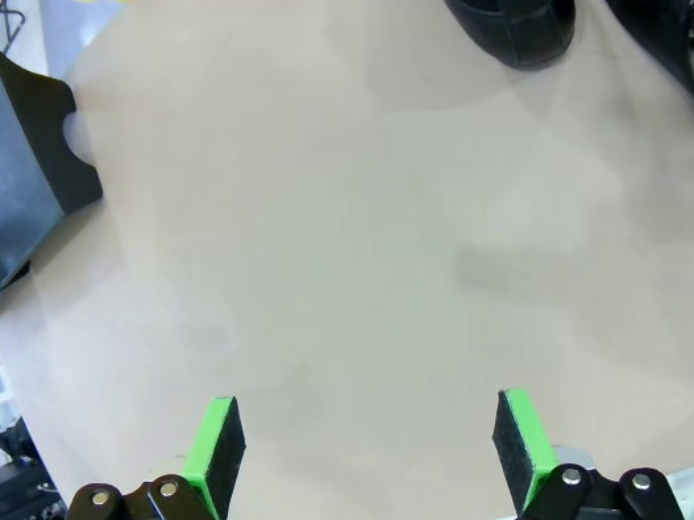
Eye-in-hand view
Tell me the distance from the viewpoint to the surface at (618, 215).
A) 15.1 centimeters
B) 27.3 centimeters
B
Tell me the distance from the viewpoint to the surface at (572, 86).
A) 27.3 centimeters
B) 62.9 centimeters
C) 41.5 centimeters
A
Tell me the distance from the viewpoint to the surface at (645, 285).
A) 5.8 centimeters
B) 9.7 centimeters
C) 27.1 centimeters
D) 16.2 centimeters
C
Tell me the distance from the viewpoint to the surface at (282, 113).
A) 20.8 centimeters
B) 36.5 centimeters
B
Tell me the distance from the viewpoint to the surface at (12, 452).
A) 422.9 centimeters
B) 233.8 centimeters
B
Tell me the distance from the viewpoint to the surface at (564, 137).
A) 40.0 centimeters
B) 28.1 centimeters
B
